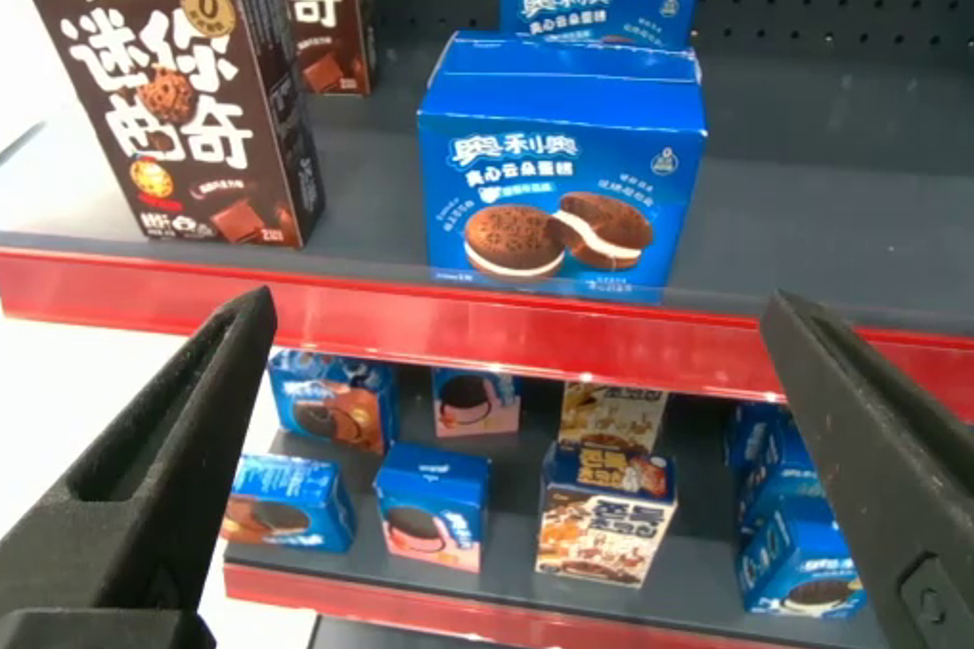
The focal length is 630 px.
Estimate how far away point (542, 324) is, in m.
0.306
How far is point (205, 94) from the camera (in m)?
0.282
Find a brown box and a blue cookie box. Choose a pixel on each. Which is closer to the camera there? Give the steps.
Brown box: pixel (177, 58), depth ≈ 27.3 cm
Blue cookie box: pixel (542, 125), depth ≈ 24.5 cm
Comparison: 24.5 < 27.3
Closer to the camera: blue cookie box
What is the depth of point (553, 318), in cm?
30.3
